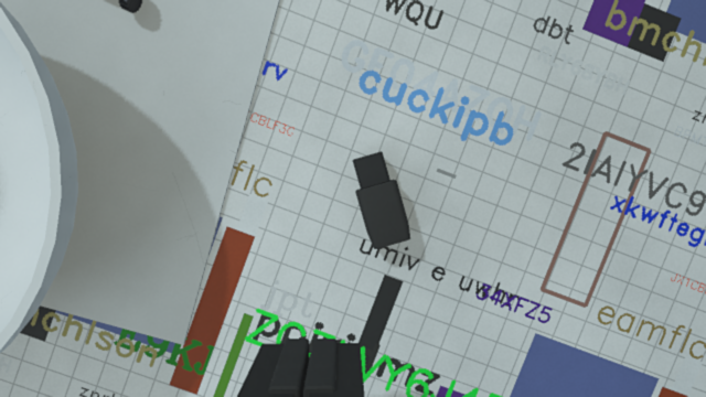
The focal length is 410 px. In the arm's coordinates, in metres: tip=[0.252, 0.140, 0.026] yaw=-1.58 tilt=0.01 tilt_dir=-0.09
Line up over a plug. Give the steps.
Plug: pixel (381, 202)
Spot straight below the gripper: (320, 319)
Error right in the image ≈ 0.024 m
Error up in the image ≈ 0.049 m
Image right, in the arm's axes = (cos(yaw), sin(yaw)) = (cos(-1.58), sin(-1.58)) = (-0.009, -1.000)
Image up, in the arm's axes = (-sin(yaw), cos(yaw)) = (1.000, -0.009)
Move = error right * image right + error up * image up = 0.024 * (-0.009, -1.000) + 0.049 * (1.000, -0.009) = (0.049, -0.024) m
New position = tip + move = (0.252, 0.140) + (0.049, -0.024) = (0.301, 0.116) m
Length of the move = sqrt(0.049^2 + (-0.024)^2) = 0.055 m
Already lined up (within 0.02 m)? 0.055 >= 0.02, so no
